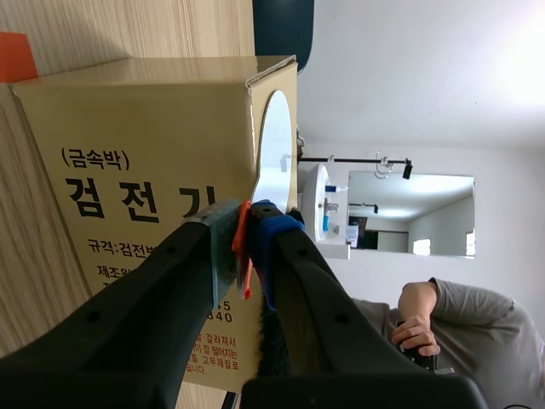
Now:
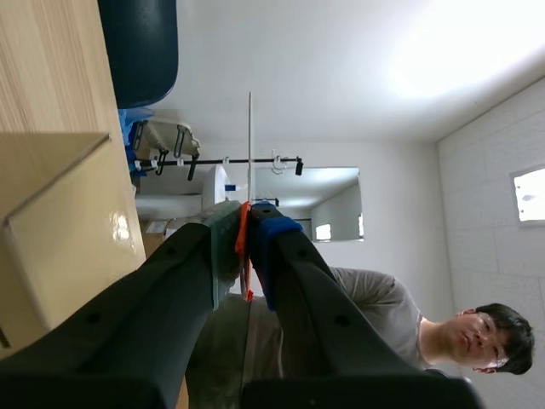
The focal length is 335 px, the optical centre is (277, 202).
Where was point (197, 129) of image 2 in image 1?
[304, 128]
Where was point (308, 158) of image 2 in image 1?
[417, 162]
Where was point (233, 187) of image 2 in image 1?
[333, 189]
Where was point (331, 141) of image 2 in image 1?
[444, 147]
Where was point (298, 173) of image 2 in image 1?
[406, 177]
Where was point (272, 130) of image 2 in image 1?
[379, 132]
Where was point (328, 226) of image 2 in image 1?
[428, 241]
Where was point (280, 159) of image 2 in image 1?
[387, 161]
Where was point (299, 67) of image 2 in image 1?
[418, 64]
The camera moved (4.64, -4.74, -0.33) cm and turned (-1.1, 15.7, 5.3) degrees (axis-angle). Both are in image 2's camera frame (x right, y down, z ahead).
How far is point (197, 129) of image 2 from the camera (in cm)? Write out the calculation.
Same point in image 1: (304, 128)
Lens distortion: small
With the camera's turn undone = (304, 128) rotated by (1.1, -15.7, -5.3) degrees = (204, 122)
Parallax in x = 204 - 197 = 7 px, too small to triangulate
Depth by eye ≈ 224.9 cm
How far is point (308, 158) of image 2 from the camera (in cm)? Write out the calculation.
Same point in image 1: (417, 162)
Lens distortion: small
With the camera's turn undone = (417, 162) rotated by (1.1, -15.7, -5.3) degrees = (314, 151)
Parallax in y = 151 - 158 = -7 px, too small to triangulate
Depth by eye ≈ 256.3 cm
